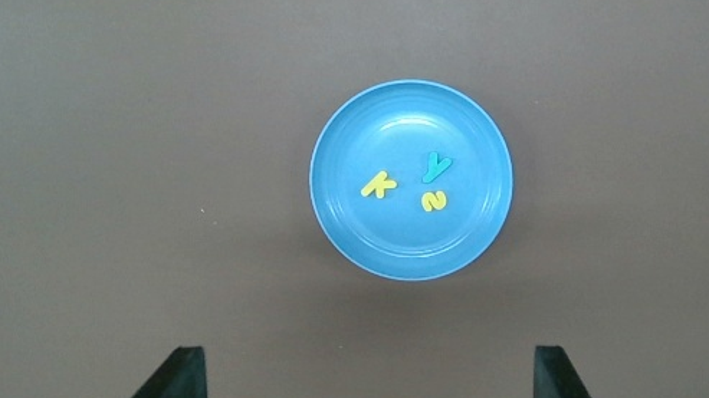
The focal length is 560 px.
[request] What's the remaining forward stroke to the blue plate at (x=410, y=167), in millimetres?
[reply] 396
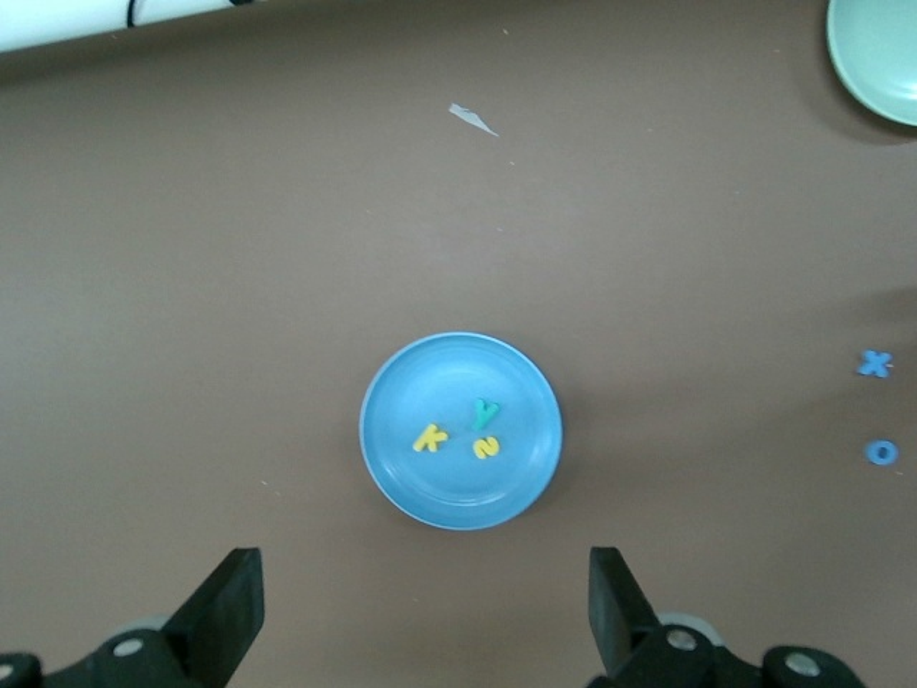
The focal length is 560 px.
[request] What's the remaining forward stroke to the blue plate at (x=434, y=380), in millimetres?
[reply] 396
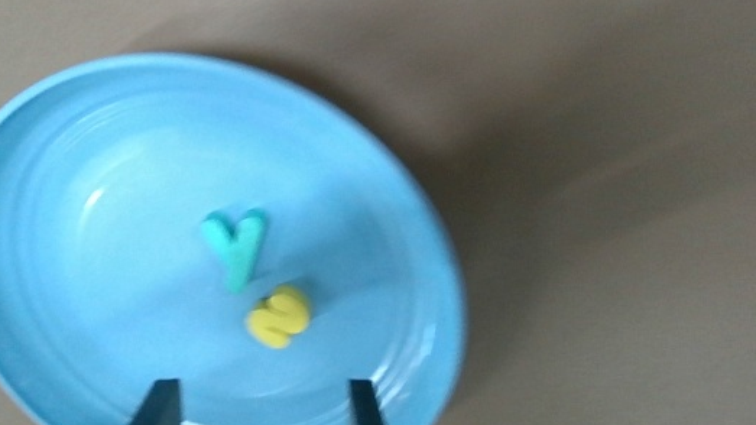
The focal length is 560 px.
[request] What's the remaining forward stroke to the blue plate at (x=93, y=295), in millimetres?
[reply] 71
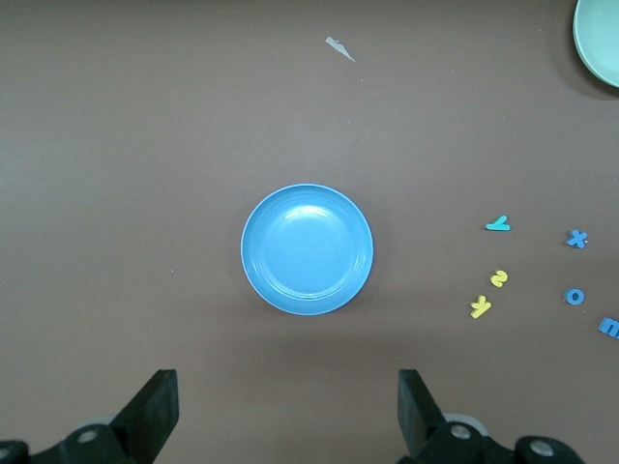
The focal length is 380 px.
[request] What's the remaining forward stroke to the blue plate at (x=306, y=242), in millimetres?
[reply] 414
